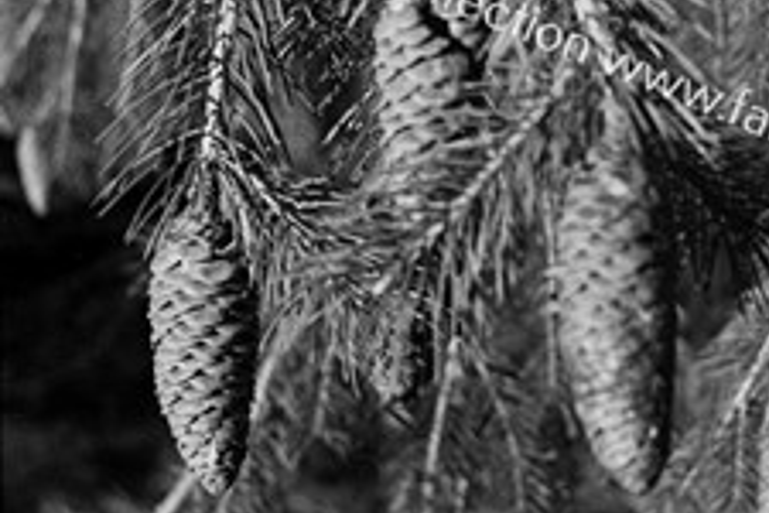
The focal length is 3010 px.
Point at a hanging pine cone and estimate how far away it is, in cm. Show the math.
Position in the image: (616, 312)
Opposite edges: (603, 141), (630, 490)
Size in pixels = √((630 − 603)² + (490 − 141)²) = 350 px
True size ≈ 10.5 cm
Depth = focal length × true size ÷ size in pixels = 3010 × 10.5 ÷ 350 = 90.3 cm
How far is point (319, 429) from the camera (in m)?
1.624
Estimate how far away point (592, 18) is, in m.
0.921
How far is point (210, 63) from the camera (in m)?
1.016
